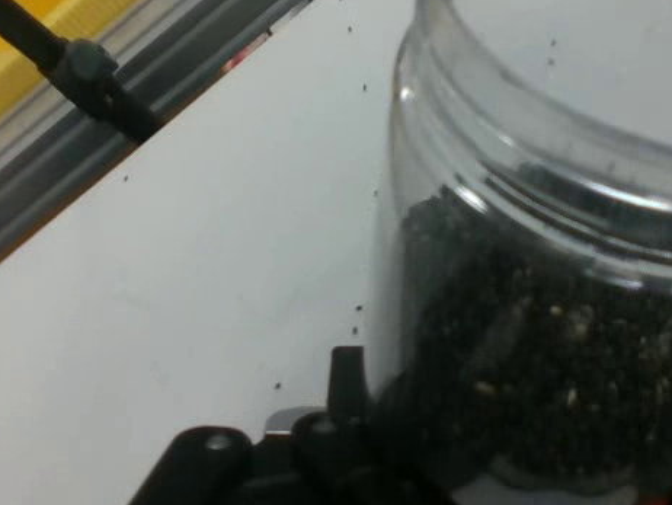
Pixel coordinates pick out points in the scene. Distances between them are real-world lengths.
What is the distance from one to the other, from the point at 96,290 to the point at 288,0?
11.31 inches

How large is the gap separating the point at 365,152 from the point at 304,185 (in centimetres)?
3.6

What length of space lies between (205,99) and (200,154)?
3.8 cm

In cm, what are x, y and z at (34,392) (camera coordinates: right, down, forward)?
(-16.3, 7.5, 48.0)

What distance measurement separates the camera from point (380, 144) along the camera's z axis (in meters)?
0.429

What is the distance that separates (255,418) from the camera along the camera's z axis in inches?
15.72

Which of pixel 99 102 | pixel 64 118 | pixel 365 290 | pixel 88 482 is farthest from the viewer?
pixel 64 118

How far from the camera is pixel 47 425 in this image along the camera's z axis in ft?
1.523

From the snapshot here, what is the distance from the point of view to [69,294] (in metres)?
0.498

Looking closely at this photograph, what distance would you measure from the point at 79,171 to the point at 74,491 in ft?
1.036

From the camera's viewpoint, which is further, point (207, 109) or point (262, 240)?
point (207, 109)

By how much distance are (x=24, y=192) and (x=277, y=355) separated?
14.09 inches

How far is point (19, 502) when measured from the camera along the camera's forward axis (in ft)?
1.483

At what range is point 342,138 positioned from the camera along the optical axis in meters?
0.443

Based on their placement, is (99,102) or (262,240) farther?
(99,102)

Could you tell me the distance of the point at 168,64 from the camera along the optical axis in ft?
2.152

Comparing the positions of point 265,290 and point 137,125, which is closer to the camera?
point 265,290

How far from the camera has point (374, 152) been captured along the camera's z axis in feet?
1.407

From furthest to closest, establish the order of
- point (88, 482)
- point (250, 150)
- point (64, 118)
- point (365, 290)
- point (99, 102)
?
point (64, 118)
point (99, 102)
point (250, 150)
point (88, 482)
point (365, 290)

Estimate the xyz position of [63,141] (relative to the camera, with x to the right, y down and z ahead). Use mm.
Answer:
(-206, -84, 665)

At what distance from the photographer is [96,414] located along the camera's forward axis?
0.450 meters

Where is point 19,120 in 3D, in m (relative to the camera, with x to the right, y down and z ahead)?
(-0.241, -0.101, 0.672)

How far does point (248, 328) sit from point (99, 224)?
139 millimetres
